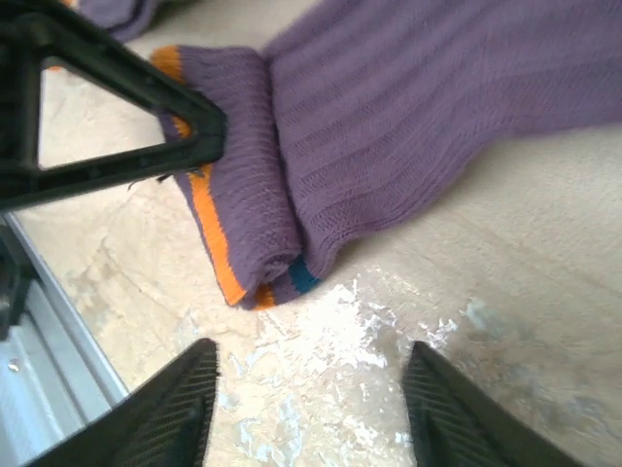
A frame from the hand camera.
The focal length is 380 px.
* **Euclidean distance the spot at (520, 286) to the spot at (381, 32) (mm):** 87
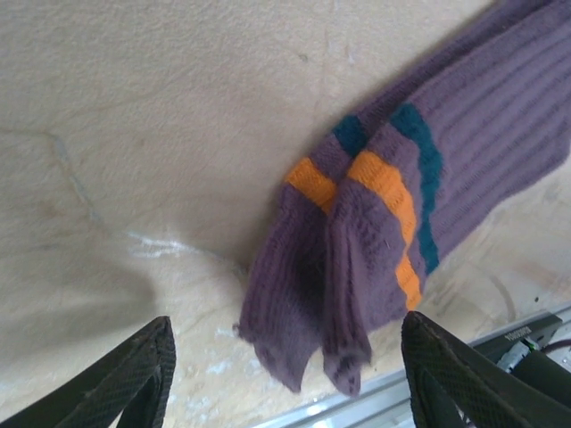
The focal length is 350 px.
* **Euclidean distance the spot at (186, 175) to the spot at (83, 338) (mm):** 54
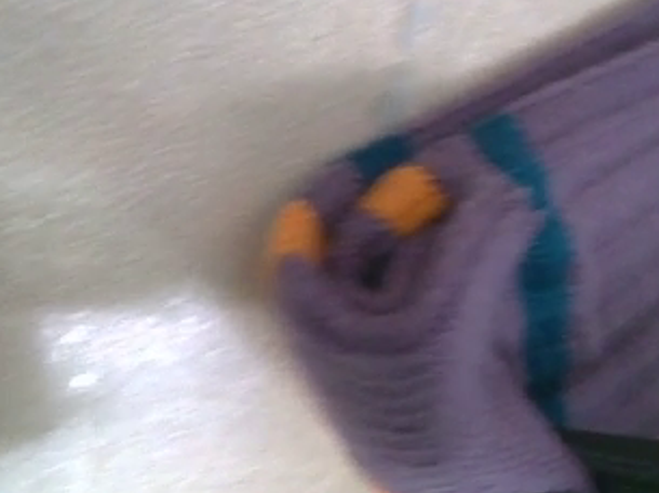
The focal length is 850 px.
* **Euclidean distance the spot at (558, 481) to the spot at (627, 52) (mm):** 74
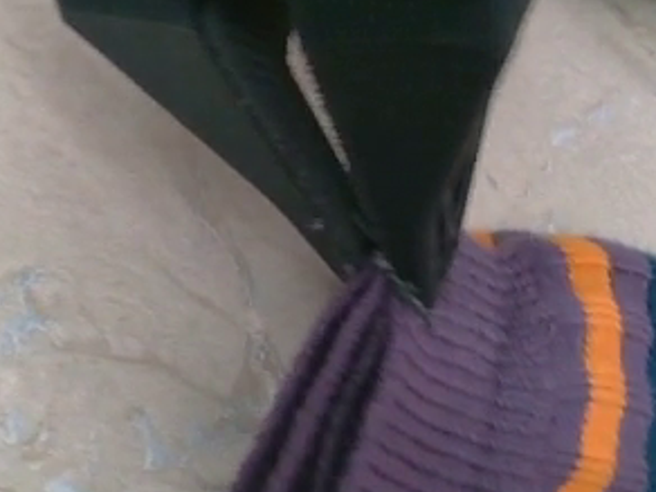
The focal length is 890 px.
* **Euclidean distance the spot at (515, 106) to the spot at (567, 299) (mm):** 56
